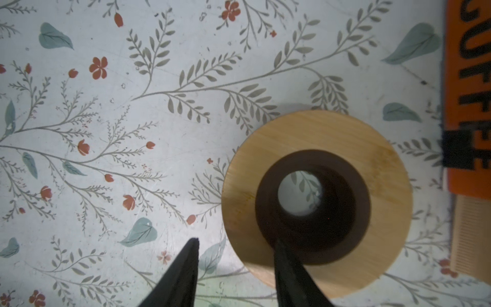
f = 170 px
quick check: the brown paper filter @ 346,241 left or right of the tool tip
Right.

